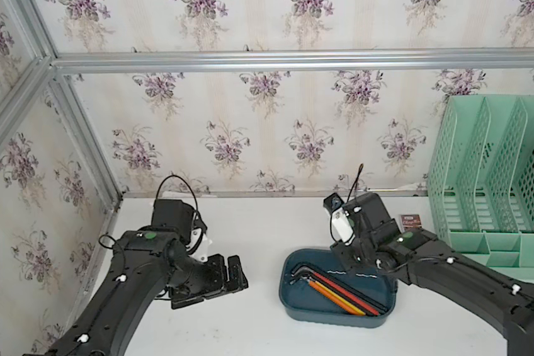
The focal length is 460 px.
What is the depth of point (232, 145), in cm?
116.1
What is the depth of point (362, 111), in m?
1.103
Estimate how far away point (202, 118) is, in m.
1.102
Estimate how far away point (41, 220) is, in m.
0.958
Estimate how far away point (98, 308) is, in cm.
51.2
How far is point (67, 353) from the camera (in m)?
0.457
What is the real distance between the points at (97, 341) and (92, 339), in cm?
0.7
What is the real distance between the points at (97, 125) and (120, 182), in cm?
18.1
